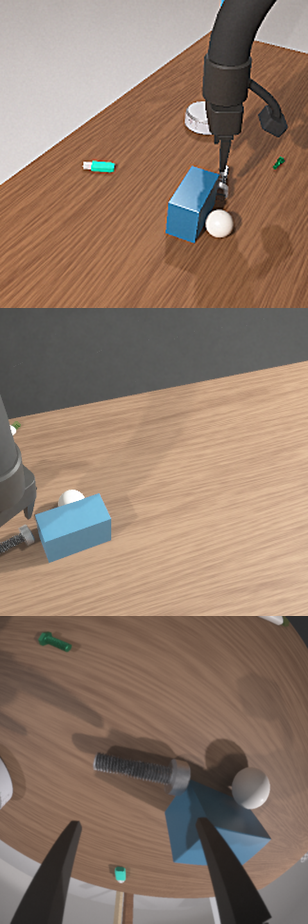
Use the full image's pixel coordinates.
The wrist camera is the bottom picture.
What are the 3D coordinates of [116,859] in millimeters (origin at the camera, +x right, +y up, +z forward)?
(-56, -143, 211)

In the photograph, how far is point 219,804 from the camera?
0.425 feet

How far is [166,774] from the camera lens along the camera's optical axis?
0.124 metres

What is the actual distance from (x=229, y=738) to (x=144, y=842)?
16.4 centimetres

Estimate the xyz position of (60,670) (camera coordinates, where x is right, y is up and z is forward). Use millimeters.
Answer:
(-76, 85, 94)

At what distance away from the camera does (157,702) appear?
117 millimetres

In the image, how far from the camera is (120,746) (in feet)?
0.429

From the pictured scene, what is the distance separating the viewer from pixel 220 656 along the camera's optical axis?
10.0 centimetres

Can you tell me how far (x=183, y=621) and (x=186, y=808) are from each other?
0.163 m

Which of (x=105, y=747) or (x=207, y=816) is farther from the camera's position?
(x=105, y=747)

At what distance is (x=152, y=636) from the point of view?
0.297 ft

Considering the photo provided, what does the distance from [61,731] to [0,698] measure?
3.59 inches

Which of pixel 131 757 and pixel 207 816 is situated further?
pixel 131 757

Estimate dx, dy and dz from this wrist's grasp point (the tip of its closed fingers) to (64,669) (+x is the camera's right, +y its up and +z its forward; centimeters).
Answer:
(-6.3, 11.9, 0.6)

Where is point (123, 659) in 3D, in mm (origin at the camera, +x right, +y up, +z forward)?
(-21, 87, 98)

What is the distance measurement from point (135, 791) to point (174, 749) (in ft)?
0.187

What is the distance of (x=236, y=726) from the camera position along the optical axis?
131 mm

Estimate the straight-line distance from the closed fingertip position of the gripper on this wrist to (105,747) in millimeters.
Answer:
75

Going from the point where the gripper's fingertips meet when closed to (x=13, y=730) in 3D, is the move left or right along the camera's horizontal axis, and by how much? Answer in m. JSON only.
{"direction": "left", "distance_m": 0.137}

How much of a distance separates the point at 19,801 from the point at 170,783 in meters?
0.199

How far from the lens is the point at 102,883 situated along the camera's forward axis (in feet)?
0.855

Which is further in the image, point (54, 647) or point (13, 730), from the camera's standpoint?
point (13, 730)

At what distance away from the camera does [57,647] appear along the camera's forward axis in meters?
0.077

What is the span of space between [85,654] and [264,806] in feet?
0.932
